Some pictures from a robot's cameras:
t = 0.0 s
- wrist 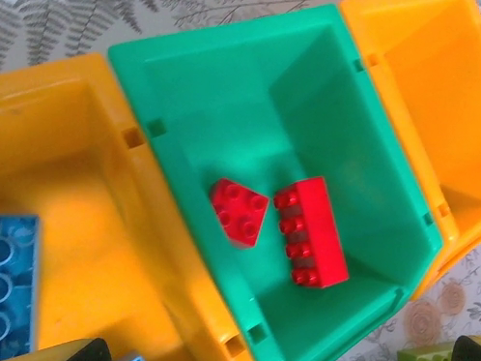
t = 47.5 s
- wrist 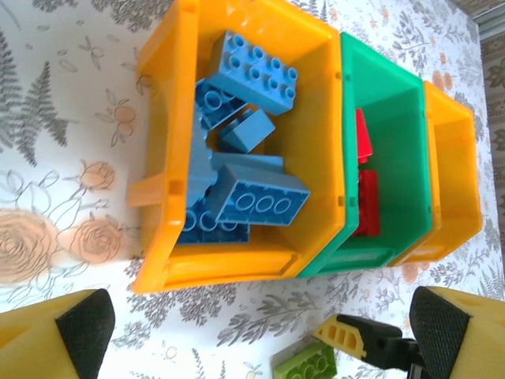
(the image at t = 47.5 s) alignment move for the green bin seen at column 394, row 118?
Move the gripper 13.4cm right and 0.4cm up.
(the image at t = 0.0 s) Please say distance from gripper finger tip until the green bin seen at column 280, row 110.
It measures 19.3cm.
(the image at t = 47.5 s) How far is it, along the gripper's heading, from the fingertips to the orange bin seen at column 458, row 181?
I'd say 26.0cm.
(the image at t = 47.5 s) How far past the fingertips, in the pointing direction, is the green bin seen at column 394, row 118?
Around 23.2cm to go.
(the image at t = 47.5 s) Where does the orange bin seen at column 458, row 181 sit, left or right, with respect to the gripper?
I'd say right.
